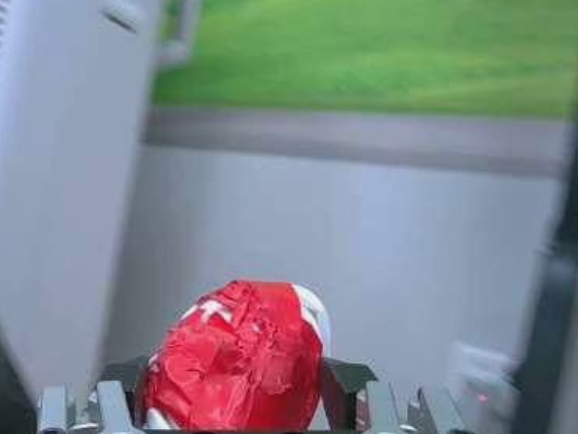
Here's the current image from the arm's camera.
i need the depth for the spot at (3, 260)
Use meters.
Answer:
0.688 meters
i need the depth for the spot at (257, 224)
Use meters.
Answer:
1.035 meters
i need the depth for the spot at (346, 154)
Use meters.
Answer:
0.972 meters
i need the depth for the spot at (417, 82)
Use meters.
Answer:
0.929 meters
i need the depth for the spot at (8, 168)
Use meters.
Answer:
0.673 meters
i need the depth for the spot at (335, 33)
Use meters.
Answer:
0.997 meters
